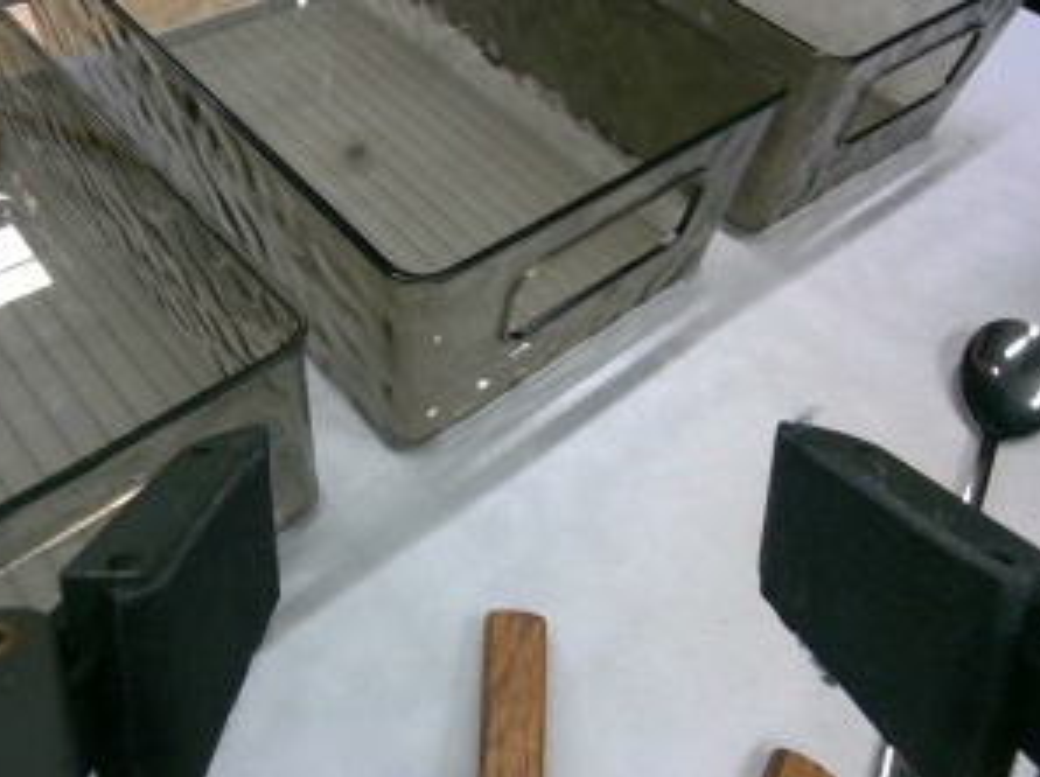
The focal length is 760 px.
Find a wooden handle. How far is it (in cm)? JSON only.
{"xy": [509, 761], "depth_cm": 17.6}
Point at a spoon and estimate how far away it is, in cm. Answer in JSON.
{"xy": [1017, 369], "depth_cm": 26.0}
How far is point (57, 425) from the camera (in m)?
0.23
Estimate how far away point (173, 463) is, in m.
0.09
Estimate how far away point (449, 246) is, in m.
0.29
